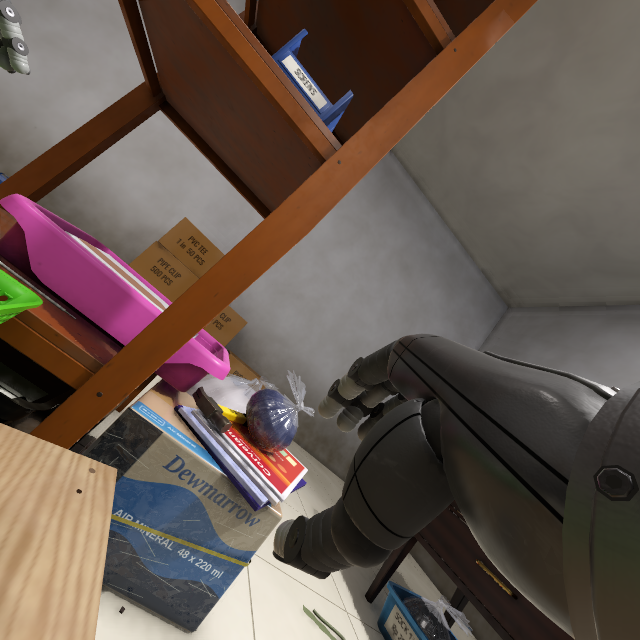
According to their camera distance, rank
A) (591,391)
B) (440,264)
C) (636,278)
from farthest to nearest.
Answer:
(440,264)
(636,278)
(591,391)

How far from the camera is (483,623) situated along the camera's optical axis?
5.206ft

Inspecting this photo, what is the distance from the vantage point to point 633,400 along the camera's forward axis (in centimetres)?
3.8

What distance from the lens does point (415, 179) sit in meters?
2.744

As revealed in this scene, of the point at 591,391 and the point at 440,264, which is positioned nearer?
the point at 591,391

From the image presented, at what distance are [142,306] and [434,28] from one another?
2.739ft

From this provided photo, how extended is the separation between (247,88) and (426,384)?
0.718 meters

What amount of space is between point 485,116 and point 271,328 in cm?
218.9

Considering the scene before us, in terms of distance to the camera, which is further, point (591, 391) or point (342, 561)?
point (342, 561)

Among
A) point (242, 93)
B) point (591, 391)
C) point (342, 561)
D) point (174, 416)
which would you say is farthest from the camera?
point (242, 93)

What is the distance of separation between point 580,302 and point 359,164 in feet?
10.010

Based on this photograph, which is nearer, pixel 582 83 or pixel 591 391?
pixel 591 391

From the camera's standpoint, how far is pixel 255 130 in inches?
26.23

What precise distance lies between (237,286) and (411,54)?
73.3cm

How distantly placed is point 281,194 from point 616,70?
1.931 m

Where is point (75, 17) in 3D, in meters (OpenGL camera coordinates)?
(-1.635, 2.023, -1.871)

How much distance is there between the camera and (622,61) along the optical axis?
1.379 metres

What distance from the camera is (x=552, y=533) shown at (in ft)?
0.133

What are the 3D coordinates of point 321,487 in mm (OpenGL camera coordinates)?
(10, -1090, -1821)

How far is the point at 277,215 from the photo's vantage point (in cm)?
49.4

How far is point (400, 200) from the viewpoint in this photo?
2727 mm

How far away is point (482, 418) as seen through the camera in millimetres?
57

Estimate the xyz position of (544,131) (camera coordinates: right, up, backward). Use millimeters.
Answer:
(1436, 1206, -1790)
